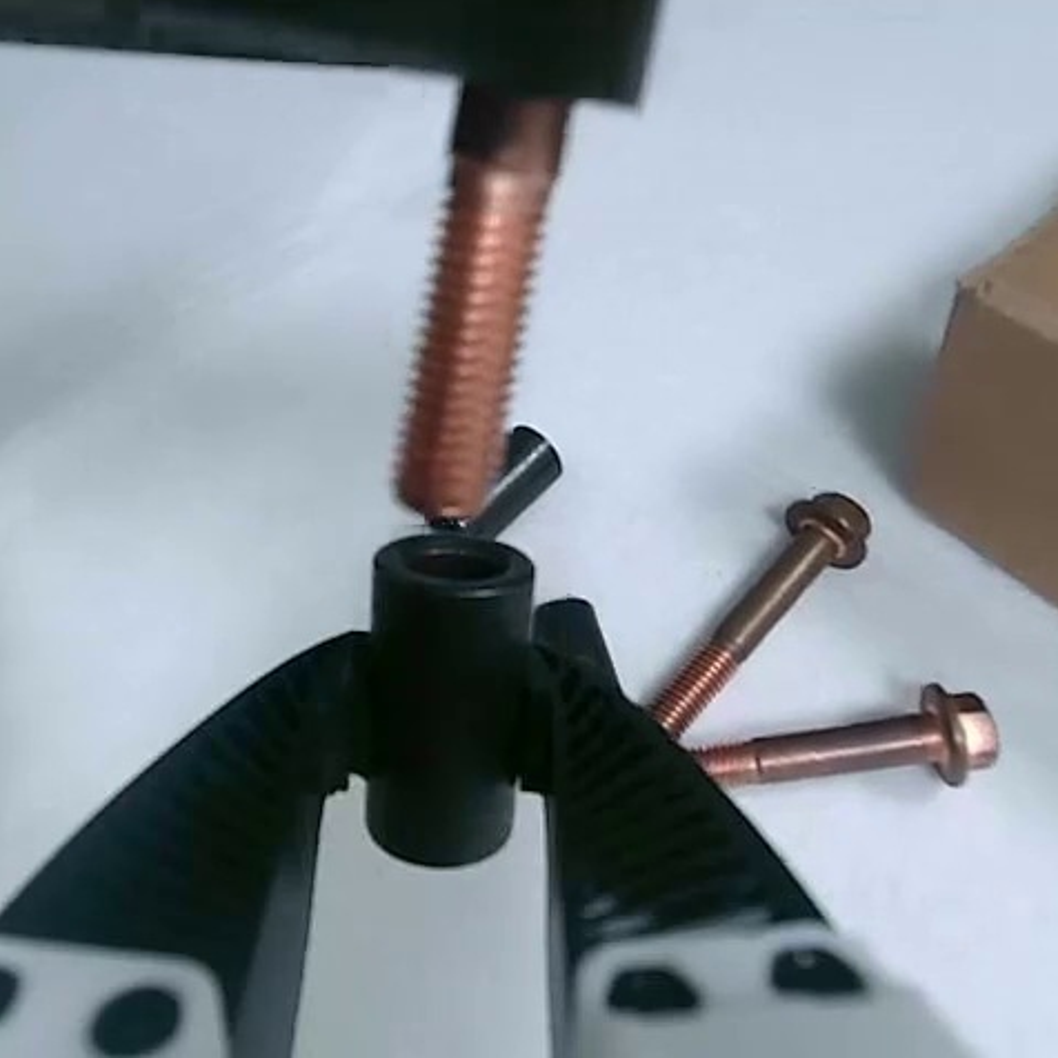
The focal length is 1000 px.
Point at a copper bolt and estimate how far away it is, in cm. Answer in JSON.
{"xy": [507, 145], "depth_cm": 8.3}
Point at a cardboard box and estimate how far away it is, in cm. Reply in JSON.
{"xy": [1045, 436], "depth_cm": 19.8}
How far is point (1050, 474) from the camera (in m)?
0.203
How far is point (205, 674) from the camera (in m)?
0.239
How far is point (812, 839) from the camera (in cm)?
20.2
